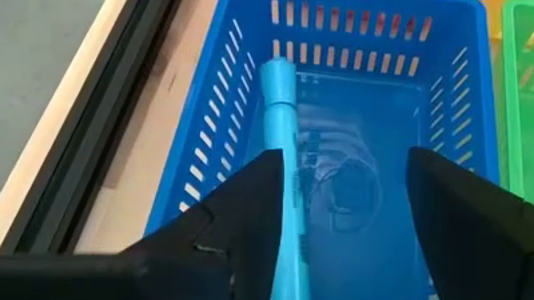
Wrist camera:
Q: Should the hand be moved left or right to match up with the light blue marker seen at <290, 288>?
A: left
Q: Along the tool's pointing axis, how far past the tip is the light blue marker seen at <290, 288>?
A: ~0.035 m
